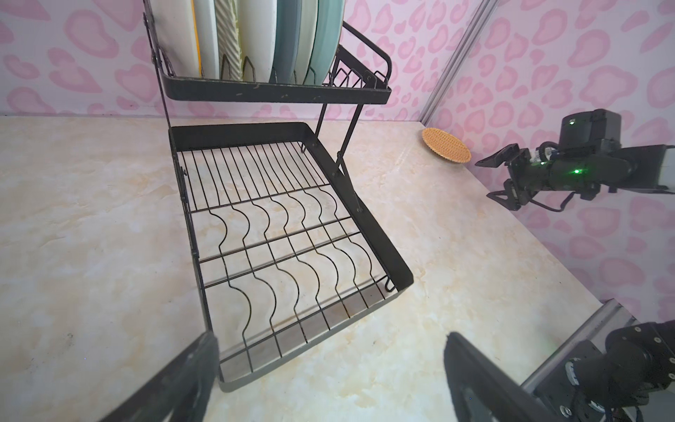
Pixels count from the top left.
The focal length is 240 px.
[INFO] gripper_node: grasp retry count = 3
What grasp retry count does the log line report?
The log line reports a grasp retry count of 3.
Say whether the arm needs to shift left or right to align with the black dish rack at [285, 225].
left
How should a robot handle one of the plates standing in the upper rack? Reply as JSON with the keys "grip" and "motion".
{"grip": "hold the plate gently but firmly by its rim", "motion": "lift it slowly straight up so it doesn't knock its neighbours"}
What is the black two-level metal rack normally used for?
Drying and holding dishes
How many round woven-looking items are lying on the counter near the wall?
There is one round woven-looking item near the wall.
